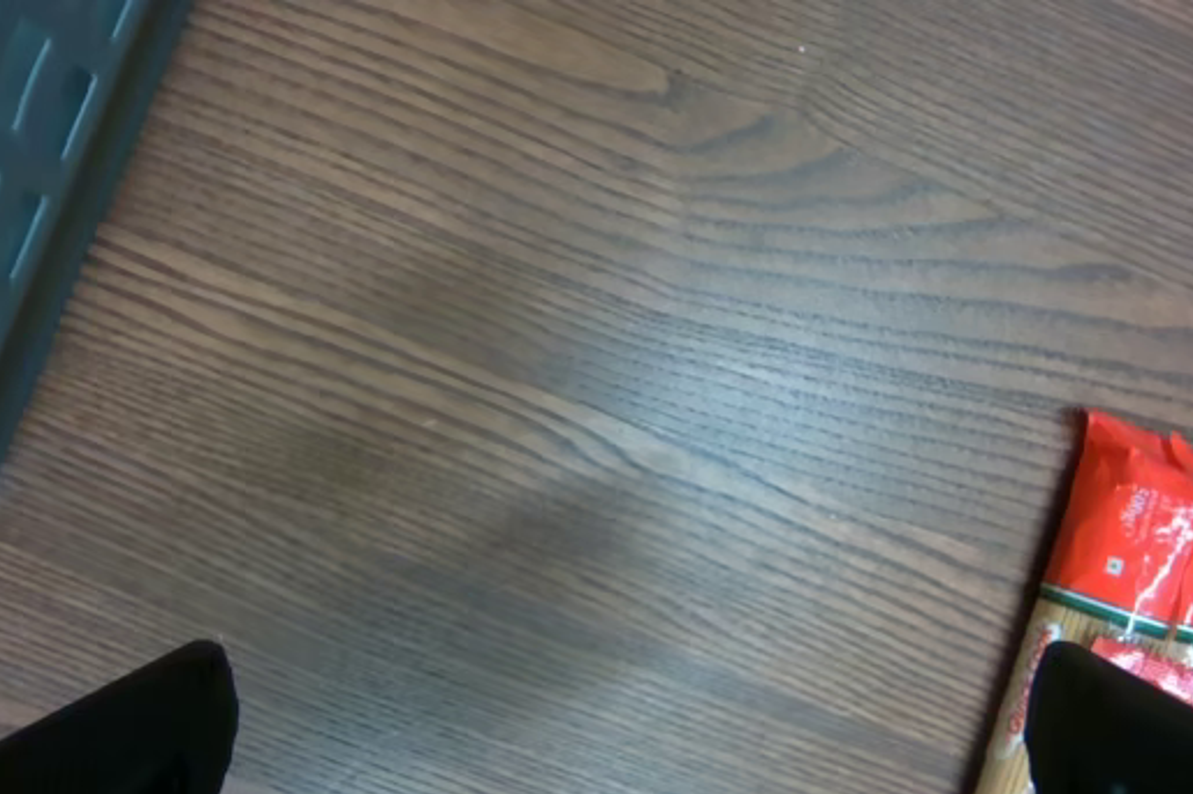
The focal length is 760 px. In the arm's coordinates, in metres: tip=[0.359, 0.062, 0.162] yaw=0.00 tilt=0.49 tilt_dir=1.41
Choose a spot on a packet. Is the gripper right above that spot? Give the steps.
Packet: at (1180, 565)
Where the gripper would land: (574, 527)
Error right in the picture ≈ 0.200 m
Error up in the picture ≈ -0.010 m
Picture right, in the arm's axes = (cos(yaw), sin(yaw)) = (cos(0.00), sin(0.00)) = (1.000, 0.000)
Picture up, in the arm's axes = (-sin(yaw), cos(yaw)) = (0.000, 1.000)
Move = error right * picture right + error up * picture up = 0.200 * (1.000, 0.000) + (-0.010) * (0.000, 1.000) = (0.200, -0.010) m
Target = tip + move = (0.359, 0.062) + (0.200, -0.010) = (0.559, 0.052) m
Length of the move = sqrt(0.200^2 + (-0.010)^2) = 0.200 m
Lined up (within 0.02 m)? 0.200 >= 0.02, so no
